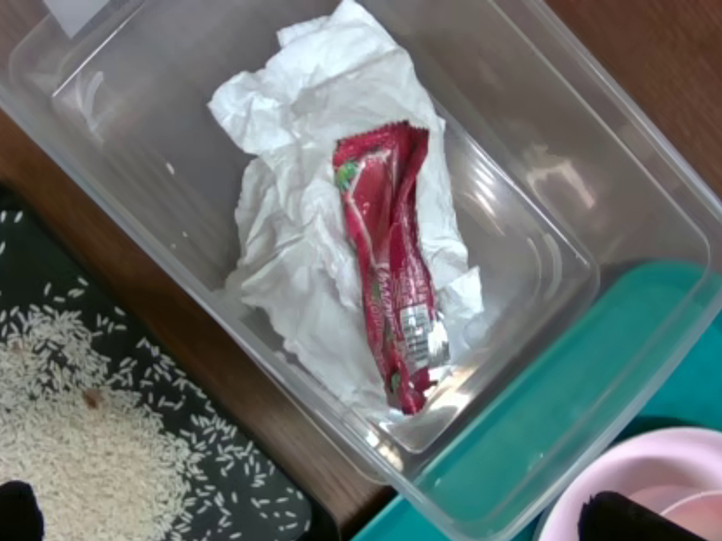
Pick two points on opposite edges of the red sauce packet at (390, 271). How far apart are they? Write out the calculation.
Real size: about 13.4 cm
Edge pixels: (378, 129), (403, 408)
Size in the image = sqrt((403 - 378)^2 + (408 - 129)^2) = 280 px
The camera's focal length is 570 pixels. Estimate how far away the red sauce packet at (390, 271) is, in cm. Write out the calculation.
Depth = focal length * real size / size in the image = 570 * 13.4 / 280 = 27.3 cm
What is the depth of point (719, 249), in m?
0.248
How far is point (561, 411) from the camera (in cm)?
33.0
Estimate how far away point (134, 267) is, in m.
0.316
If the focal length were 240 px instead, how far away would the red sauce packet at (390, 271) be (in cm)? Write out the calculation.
Depth = focal length * real size / size in the image = 240 * 13.4 / 280 = 11.5 cm
